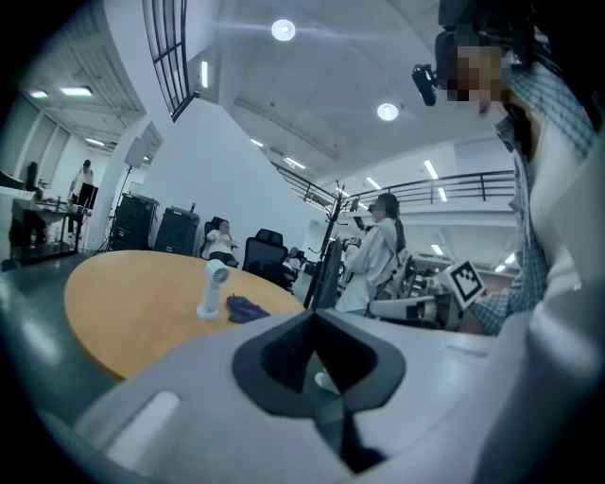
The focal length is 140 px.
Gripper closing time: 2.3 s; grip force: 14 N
Which is closest to the camera between point (x=425, y=283) and point (x=225, y=187)?
Answer: Point (x=425, y=283).
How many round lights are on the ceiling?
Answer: Two
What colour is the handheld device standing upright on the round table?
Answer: White
Along the viewing direction, how far away is point (x=279, y=187)?
Answer: Around 3.24 metres.
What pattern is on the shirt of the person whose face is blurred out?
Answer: Checkered
How far is the fan at (x=213, y=287) from me, looking through this camera?
Answer: Around 0.35 metres.
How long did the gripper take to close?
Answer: 2.3 s
For the log: distance between the fan at (x=213, y=287) and point (x=225, y=187)?
Answer: Around 2.91 metres.
